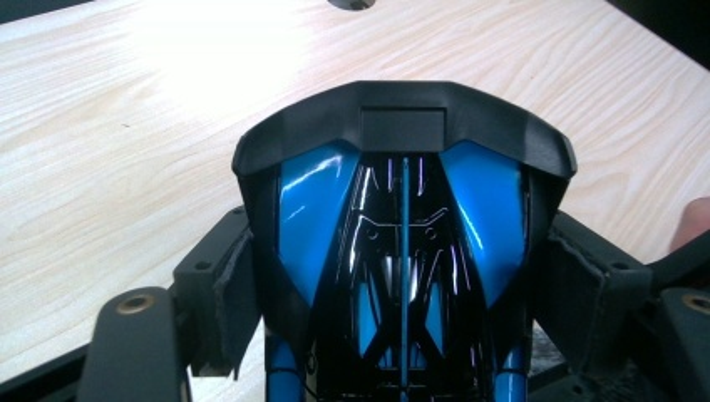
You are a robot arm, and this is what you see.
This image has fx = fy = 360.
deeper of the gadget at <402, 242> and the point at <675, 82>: point at <675, 82>
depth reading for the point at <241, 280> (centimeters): 6.9
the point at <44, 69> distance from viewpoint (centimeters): 24.9
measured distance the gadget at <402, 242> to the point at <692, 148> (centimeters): 36.2
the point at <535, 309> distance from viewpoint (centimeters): 7.8
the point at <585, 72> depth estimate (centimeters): 33.0
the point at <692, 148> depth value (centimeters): 30.3
